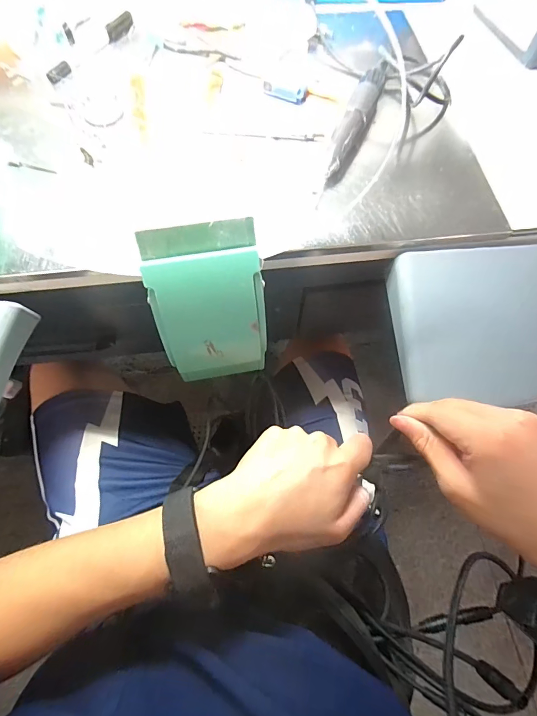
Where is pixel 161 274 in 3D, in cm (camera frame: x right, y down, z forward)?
(-6.7, -5.2, 22.6)

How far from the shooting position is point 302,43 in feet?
1.400

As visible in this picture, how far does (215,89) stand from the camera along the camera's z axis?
1.270ft

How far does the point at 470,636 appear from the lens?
0.877 m

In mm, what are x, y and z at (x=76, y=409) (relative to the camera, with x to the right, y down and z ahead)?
(-275, 73, 518)

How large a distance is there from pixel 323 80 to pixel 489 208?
0.230 meters

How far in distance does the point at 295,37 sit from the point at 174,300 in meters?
0.405

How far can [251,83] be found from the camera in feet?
1.286

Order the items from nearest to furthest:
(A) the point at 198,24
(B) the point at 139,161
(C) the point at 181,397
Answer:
(B) the point at 139,161 < (A) the point at 198,24 < (C) the point at 181,397

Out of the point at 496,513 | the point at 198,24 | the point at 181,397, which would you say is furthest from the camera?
the point at 181,397

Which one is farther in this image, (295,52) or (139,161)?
(295,52)

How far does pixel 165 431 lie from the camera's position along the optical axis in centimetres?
61.8

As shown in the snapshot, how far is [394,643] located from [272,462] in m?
0.190

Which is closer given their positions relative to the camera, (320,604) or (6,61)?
(320,604)

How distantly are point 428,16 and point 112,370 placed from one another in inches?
26.15

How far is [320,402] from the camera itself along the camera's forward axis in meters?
0.519

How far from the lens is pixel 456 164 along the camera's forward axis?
0.356m

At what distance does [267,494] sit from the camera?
0.835 ft

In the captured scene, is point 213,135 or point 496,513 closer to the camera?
point 496,513

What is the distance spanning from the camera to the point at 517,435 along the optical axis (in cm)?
21.3

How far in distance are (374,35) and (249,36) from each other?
155 mm

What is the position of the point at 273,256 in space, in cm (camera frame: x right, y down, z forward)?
(0.4, -8.7, 31.0)

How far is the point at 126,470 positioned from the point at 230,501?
0.280 meters
